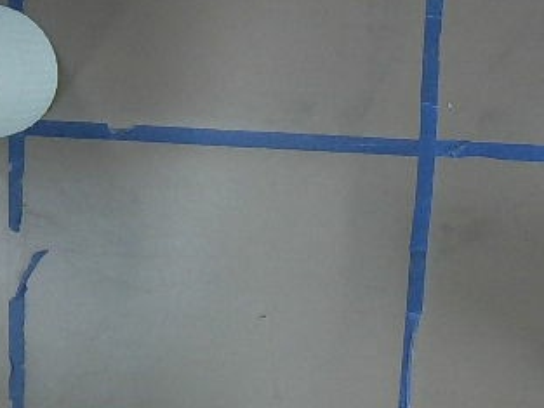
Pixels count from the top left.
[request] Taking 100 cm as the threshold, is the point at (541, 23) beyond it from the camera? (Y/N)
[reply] N
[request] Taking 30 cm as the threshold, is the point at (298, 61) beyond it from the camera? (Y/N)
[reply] Y
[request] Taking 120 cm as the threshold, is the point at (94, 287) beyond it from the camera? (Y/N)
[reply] N
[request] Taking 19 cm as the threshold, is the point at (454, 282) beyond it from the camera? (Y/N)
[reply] Y
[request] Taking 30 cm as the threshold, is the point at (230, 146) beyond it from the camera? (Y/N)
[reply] Y
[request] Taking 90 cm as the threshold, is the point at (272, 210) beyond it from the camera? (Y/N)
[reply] N
